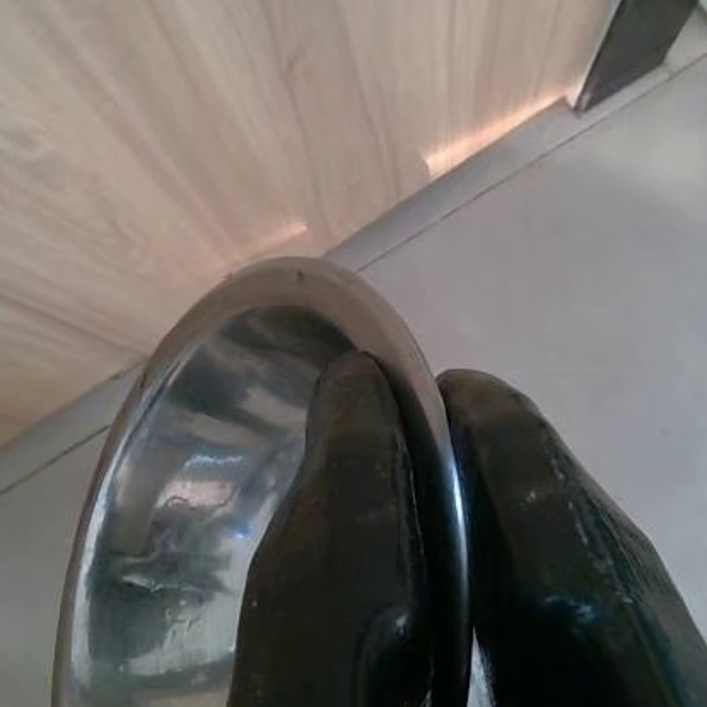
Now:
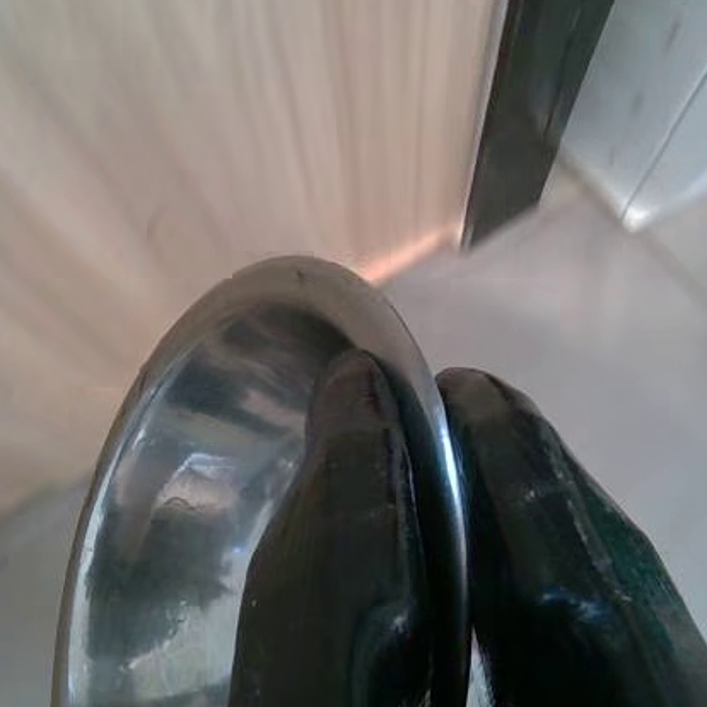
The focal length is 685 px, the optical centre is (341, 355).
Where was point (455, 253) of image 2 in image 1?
[571, 109]
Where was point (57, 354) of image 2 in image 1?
[179, 208]
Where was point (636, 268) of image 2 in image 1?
out of view
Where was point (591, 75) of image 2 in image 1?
out of view
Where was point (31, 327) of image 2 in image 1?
[159, 173]
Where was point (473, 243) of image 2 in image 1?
[593, 105]
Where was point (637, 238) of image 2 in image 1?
out of view
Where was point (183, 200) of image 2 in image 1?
[326, 27]
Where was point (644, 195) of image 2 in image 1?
out of view
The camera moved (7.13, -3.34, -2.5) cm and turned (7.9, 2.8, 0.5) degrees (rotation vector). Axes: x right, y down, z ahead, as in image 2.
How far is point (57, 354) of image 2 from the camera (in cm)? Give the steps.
Match in image 1: (179, 208)
Lens distortion: small
With the camera's turn undone = (179, 208) rotated by (-7.9, -2.8, -0.5) degrees = (146, 305)
Parallax in x = 146 - 57 = 89 px
Pixels from centre = 146 - 341 = -195 px
Depth = (focal length × move right - pixels from centre × move ahead) / parallax = (685 × 7.13 - (-195) × (-2.5)) / 89 = (4884.05 - 487.5) / 89 = 4396.55 / 89 = 49.4 cm
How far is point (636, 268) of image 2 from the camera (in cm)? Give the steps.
Match in image 1: out of view, so can't triangulate
Depth by eye ≈ 73.9 cm
